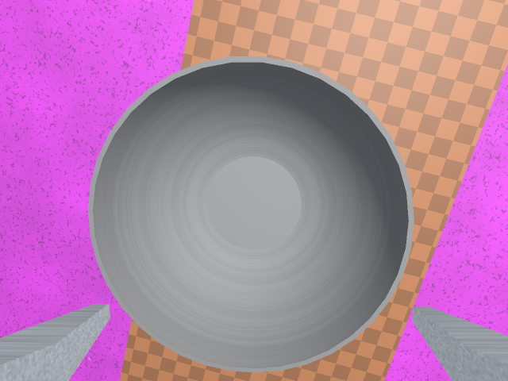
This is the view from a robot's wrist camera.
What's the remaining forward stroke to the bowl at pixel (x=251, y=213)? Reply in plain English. Along the tool axis, the bowl sits beyond the tool tip by 14.0 centimeters.
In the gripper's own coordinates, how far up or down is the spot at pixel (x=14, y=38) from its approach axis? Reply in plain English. The up/down offset of the spot at pixel (x=14, y=38) from the tool axis, in the gripper's frame, is 13.9 centimeters up.
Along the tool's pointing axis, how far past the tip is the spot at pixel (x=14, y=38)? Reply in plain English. The along-axis distance from the fingertips to the spot at pixel (x=14, y=38) works out to 15.4 centimeters.
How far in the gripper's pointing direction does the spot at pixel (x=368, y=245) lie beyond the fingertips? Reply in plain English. To be level with the spot at pixel (x=368, y=245), the gripper must still advance 9.8 centimeters.
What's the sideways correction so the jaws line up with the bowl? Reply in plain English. The lateral shift required before the jaws line up with the bowl is 0.7 centimeters left.
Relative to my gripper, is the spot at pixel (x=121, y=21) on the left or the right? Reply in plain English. In the photo, the spot at pixel (x=121, y=21) is found to the left of the gripper.
